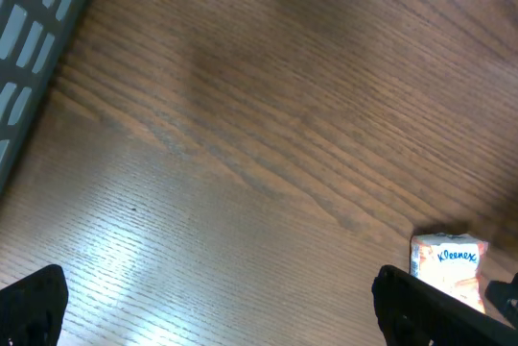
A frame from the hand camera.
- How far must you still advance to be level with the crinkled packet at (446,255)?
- Approximately 0.135 metres.
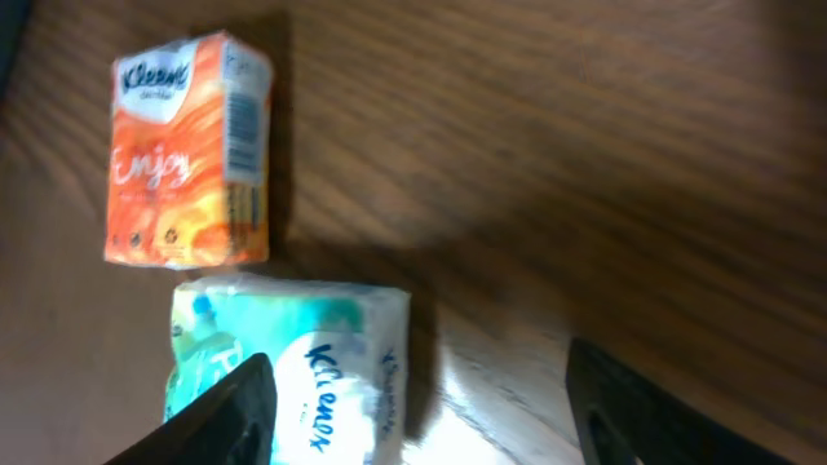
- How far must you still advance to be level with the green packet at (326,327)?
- Approximately 0.015 metres.
